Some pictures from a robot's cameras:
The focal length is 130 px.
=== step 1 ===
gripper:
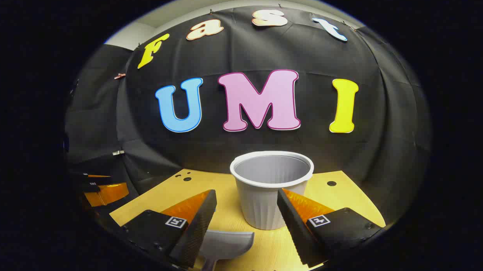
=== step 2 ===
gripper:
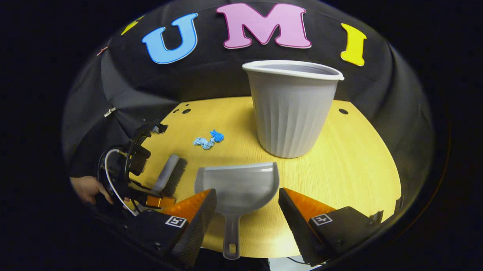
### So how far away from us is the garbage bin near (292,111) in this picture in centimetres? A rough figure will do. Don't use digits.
twenty-one centimetres

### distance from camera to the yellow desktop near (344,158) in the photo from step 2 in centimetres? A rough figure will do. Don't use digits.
twenty-five centimetres

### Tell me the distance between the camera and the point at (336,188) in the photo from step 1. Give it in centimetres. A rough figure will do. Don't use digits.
thirty-eight centimetres

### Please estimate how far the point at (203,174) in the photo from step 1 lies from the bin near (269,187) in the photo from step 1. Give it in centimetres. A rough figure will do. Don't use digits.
sixty-four centimetres

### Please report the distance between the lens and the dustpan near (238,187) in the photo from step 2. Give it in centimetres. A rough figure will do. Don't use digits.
twenty-six centimetres

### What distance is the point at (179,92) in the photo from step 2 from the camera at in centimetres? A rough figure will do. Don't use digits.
sixty-six centimetres

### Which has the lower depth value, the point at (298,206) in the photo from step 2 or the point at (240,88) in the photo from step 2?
the point at (298,206) in the photo from step 2

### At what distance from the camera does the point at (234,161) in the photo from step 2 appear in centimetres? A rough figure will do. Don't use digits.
thirty-three centimetres

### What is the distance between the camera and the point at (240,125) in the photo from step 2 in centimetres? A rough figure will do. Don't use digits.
forty-six centimetres

